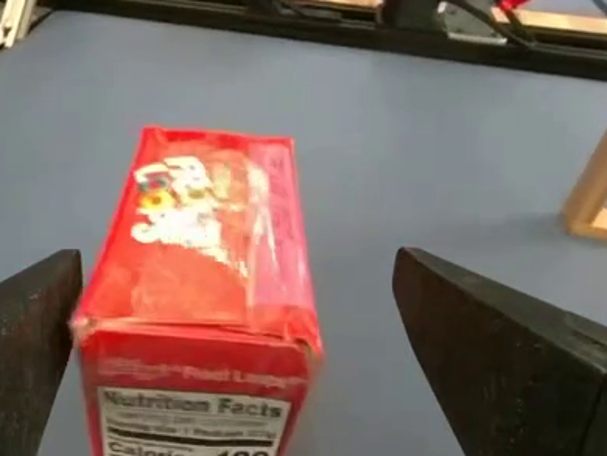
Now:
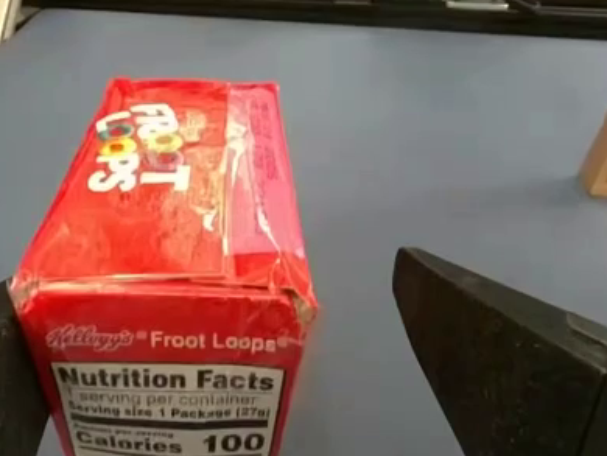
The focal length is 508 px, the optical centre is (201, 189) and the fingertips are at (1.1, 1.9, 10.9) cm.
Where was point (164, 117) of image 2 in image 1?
[195, 172]
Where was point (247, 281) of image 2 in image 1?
[266, 330]
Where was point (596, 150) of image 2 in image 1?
[579, 190]
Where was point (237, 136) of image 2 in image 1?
[258, 195]
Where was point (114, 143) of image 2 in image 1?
[153, 196]
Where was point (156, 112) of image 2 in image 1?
[188, 167]
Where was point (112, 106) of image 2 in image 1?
[148, 155]
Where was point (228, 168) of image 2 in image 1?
[251, 227]
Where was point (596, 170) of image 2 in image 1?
[577, 210]
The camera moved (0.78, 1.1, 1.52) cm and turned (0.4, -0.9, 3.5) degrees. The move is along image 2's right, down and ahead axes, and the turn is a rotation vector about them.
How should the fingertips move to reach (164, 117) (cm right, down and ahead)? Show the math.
Match in image 1: (195, 172)
Lens distortion: small
Without the rotation = (195, 172) rotated by (-0.4, 0.9, -3.5) degrees = (202, 176)
Parallax in y = 176 - 117 = 59 px
Pixels from centre = 176 - 189 = -13 px
Depth = (focal length * move down - pixels from centre * move ahead) / parallax = (508 * 1.1 - (-13) * 1.52) / 59 = (558.8 - (-19.76)) / 59 = 578.56 / 59 = 9.8 cm
Right of the camera = (x - centre x) * depth / focal length = (164 - 201) * 9.8 / 508 = -0.7 cm
Down from the camera = (y - centre y) * depth / focal length = (117 - 189) * 9.8 / 508 = -1.4 cm
From the fingertips = (right, down, depth) - fingertips = (-0.7, -1.4, 9.8) - (1.1, 1.9, 10.9) = (-1.8, -3.3, -1.1) cm
Between the fingers? no
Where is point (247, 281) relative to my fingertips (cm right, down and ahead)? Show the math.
Match in image 1: (266, 330)
Lens distortion: small
Without the rotation = (266, 330) rotated by (-0.4, 0.9, -3.5) degrees = (283, 330)
Parallax in y = 330 - 281 = 49 px
Pixels from centre = 330 - 189 = 141 px
Depth = (focal length * move down - pixels from centre * move ahead) / parallax = (508 * 1.1 - 141 * 1.52) / 49 = (558.8 - 214.32) / 49 = 344.48 / 49 = 7.0 cm
Right of the camera = (x - centre x) * depth / focal length = (247 - 201) * 7.0 / 508 = 0.6 cm
Down from the camera = (y - centre y) * depth / focal length = (281 - 189) * 7.0 / 508 = 1.3 cm
From the fingertips = (right, down, depth) - fingertips = (0.6, 1.3, 7.0) - (1.1, 1.9, 10.9) = (-0.5, -0.6, -3.9) cm
Between the fingers? no
